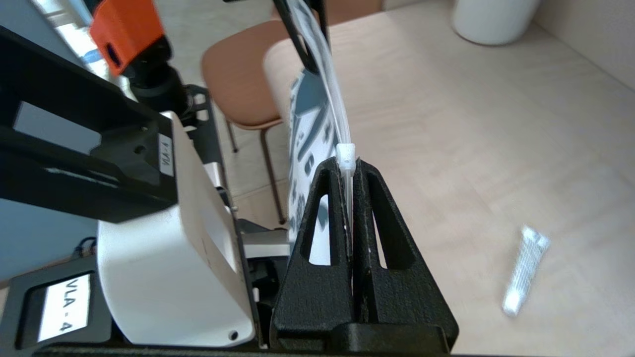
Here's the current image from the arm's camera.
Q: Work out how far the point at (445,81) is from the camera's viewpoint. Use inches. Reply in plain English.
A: Roughly 15 inches from the viewpoint.
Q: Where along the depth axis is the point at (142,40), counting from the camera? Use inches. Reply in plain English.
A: 18 inches, roughly.
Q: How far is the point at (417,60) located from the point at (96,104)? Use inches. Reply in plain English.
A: It's about 14 inches.
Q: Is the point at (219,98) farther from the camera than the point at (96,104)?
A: Yes
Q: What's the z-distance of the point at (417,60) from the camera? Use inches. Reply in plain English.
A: Roughly 16 inches from the viewpoint.
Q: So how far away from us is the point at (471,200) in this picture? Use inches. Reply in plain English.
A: Roughly 12 inches from the viewpoint.
